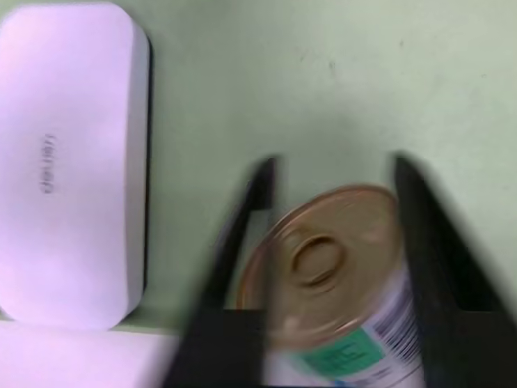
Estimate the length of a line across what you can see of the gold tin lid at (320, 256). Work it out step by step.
Real span ≈ 3.6 cm
Edge pixels: (283, 217), (374, 311)
Span in the image = √((374 - 283)² + (311 - 217)²) = 131 px
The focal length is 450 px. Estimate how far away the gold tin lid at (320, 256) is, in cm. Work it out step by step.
Distance from the camera = focal length × real span / span in the image = 450 × 3.6 / 131 = 12.4 cm
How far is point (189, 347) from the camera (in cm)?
7.4
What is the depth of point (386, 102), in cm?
18.8
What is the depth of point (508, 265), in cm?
18.3
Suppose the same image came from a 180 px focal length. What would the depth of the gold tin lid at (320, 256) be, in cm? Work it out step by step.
Distance from the camera = focal length × real span / span in the image = 180 × 3.6 / 131 = 4.9 cm
